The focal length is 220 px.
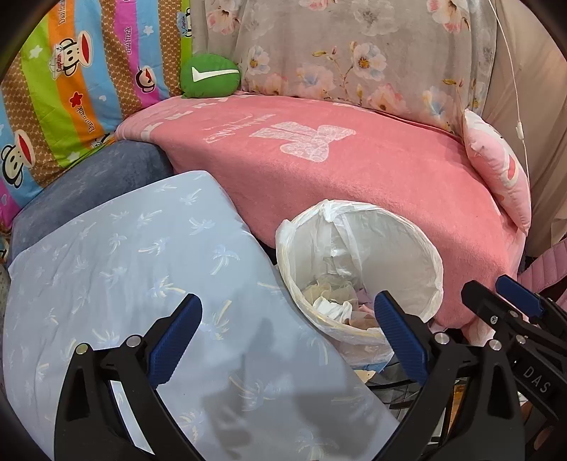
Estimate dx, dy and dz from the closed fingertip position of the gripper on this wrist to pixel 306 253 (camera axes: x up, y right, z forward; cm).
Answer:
(-0.6, 3.4, 26.8)

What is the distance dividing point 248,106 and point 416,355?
88.6cm

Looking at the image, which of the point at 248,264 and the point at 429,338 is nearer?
the point at 429,338

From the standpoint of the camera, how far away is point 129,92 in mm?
660

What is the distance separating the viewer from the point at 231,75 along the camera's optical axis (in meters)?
0.959

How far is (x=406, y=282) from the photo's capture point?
0.345 m

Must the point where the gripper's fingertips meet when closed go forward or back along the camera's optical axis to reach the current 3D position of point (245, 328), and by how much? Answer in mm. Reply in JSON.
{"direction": "forward", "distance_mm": 89}

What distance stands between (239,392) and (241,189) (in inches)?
17.00

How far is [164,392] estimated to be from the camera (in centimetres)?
15.2

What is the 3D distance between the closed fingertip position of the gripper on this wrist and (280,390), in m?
0.128

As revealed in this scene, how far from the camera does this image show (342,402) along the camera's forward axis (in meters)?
0.161

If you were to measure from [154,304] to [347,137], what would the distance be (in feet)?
1.861

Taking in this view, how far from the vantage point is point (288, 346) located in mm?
207

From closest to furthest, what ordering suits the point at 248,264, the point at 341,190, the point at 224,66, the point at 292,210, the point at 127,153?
the point at 248,264 < the point at 341,190 < the point at 292,210 < the point at 127,153 < the point at 224,66

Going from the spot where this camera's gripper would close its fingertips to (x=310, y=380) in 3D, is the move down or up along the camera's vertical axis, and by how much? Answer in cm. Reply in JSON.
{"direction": "down", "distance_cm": 11.4}

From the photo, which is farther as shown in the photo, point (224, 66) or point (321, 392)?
point (224, 66)

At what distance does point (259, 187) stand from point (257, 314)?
0.309 metres

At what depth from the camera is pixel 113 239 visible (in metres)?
0.298

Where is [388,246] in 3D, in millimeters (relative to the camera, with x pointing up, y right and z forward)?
(-28, 188, 380)

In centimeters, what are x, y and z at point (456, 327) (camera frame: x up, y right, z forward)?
(-22.5, 39.5, 36.2)

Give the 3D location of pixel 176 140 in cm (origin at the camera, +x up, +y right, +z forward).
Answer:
(27.4, -33.7, 55.5)

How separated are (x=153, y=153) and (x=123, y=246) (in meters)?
0.506

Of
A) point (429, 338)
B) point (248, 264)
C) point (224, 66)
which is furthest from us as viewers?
point (224, 66)

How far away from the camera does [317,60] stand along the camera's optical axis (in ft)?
2.471

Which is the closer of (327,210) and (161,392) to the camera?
(161,392)

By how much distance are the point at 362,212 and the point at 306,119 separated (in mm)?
426

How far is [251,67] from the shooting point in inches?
35.68
